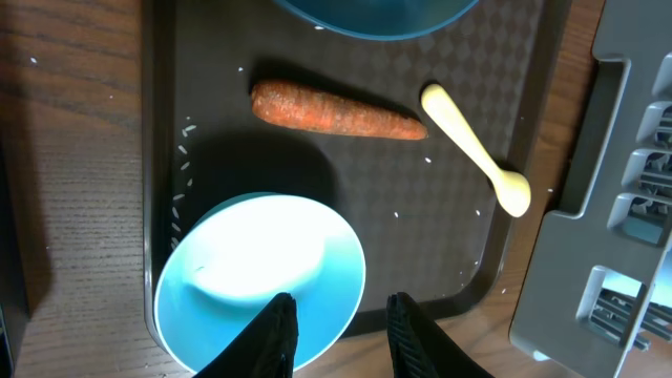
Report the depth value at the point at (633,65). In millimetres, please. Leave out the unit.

293

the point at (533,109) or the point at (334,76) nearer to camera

point at (334,76)

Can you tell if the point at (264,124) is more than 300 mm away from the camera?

no

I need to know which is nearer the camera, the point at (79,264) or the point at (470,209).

point at (79,264)

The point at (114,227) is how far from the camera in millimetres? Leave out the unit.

197

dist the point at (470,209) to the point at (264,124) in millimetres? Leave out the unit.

200

